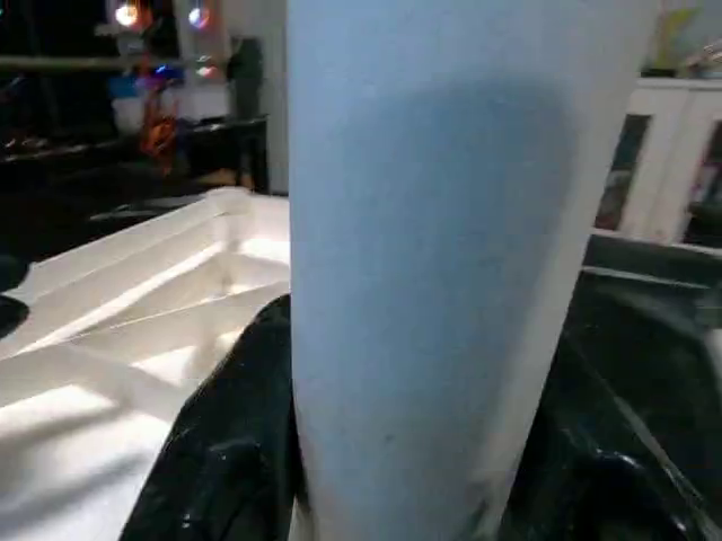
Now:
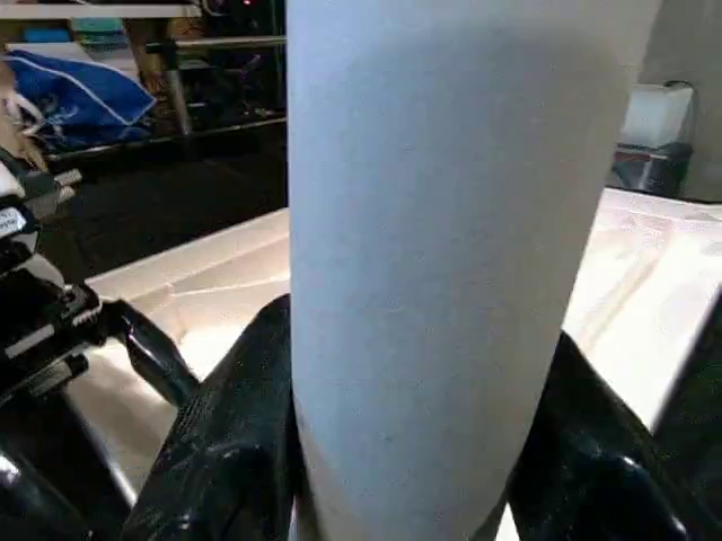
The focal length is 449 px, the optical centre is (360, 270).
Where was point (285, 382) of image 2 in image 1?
on the gripper
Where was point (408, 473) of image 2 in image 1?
moved
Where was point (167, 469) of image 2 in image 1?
on the gripper
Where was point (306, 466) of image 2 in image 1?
on the gripper
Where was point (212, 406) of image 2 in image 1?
on the gripper
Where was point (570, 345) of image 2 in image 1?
on the gripper
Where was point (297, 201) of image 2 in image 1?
moved
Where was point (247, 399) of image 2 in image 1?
on the gripper
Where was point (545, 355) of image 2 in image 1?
on the gripper
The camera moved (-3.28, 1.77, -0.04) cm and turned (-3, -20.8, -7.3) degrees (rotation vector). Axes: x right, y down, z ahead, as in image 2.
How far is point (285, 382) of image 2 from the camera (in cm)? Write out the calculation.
Same point in image 1: it moves with the camera, so can't triangulate
Estimated depth ≈ 7.0 cm
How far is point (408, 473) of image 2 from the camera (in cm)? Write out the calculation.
Same point in image 1: it moved, so can't triangulate
Estimated depth ≈ 6.5 cm
